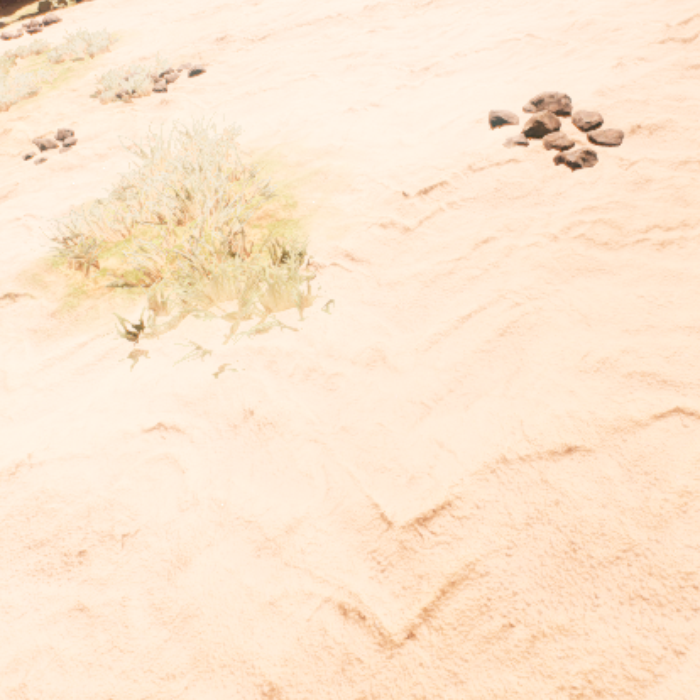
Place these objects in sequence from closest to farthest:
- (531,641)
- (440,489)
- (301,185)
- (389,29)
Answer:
(531,641)
(440,489)
(301,185)
(389,29)

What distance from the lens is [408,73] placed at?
316cm

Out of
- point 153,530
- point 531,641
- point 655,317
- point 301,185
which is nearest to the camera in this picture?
point 531,641

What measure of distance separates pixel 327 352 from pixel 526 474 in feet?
2.27

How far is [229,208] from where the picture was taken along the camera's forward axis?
7.63ft

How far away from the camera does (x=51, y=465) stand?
166 centimetres

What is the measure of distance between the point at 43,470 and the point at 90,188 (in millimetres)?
1935

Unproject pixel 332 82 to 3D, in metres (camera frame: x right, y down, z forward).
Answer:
(-0.12, -1.74, 3.34)

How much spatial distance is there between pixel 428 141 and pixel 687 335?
5.02ft

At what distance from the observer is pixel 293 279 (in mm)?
1882

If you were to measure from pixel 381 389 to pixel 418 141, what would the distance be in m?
1.49

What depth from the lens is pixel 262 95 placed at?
3442 millimetres

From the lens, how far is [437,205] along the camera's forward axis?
2.12 m

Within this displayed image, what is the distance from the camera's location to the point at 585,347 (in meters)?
1.53

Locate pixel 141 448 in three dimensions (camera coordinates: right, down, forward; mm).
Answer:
(-623, 286, 1639)

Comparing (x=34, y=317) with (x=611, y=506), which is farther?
(x=34, y=317)

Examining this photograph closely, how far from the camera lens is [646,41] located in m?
2.76

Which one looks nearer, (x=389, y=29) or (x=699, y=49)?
(x=699, y=49)

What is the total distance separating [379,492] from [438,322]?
0.59 meters

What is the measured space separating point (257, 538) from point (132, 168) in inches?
97.6

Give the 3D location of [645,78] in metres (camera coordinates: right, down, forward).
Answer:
(1.41, -1.30, 2.49)

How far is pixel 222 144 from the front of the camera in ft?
9.30

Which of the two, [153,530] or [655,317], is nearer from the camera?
[153,530]
